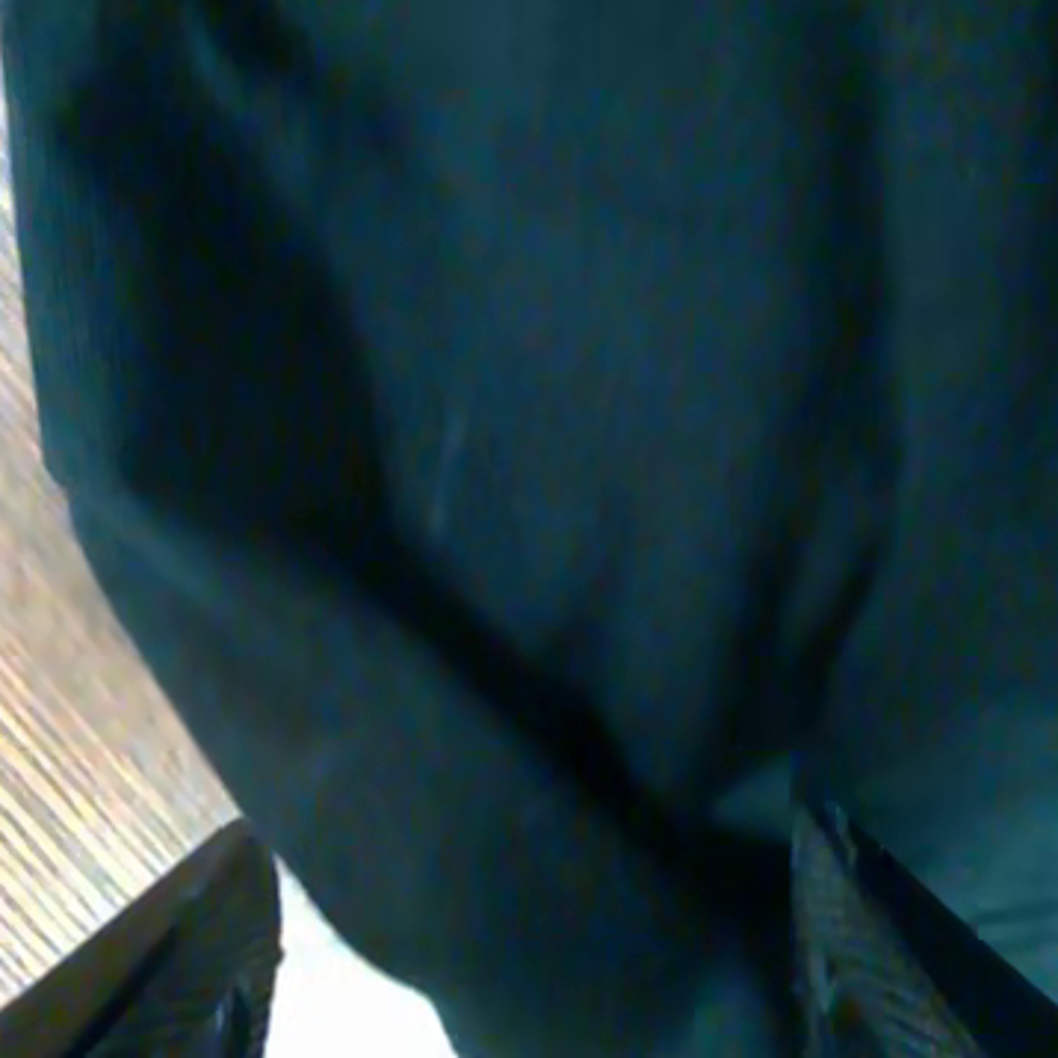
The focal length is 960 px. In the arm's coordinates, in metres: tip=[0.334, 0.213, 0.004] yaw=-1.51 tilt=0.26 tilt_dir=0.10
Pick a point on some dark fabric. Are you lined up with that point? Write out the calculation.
Dark fabric: at (746, 394)
Where the gripper would land: (496, 829)
Offset right in the image ≈ 0.024 m
Offset up in the image ≈ 0.047 m
Image right, in the arm's axes = (cos(yaw), sin(yaw)) = (cos(-1.51), sin(-1.51)) = (0.061, -0.998)
Image up, in the arm's axes = (-sin(yaw), cos(yaw)) = (0.998, 0.061)
Move = offset right * image right + offset up * image up = 0.024 * (0.061, -0.998) + 0.047 * (0.998, 0.061) = (0.048, -0.021) m
Goal = tip + move = (0.334, 0.213) + (0.048, -0.021) = (0.382, 0.192) m
Distance to move = sqrt(0.048^2 + (-0.021)^2) = 0.052 m
Lined up (within 0.02 m)? 0.052 >= 0.02, so no
